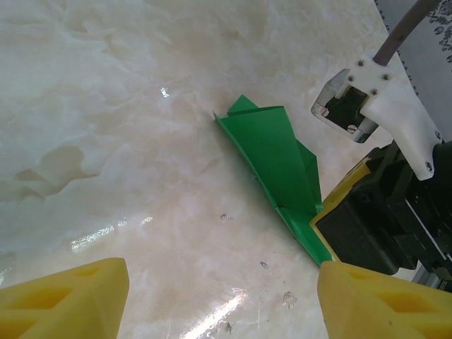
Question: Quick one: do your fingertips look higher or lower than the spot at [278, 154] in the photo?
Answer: lower

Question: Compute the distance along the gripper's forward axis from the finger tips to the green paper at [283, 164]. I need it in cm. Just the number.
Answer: 13.7

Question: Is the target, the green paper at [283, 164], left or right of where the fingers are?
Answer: right

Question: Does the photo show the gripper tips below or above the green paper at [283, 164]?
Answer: below

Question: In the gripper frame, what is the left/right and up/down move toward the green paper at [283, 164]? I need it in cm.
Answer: 4.9 to the right, 2.2 down

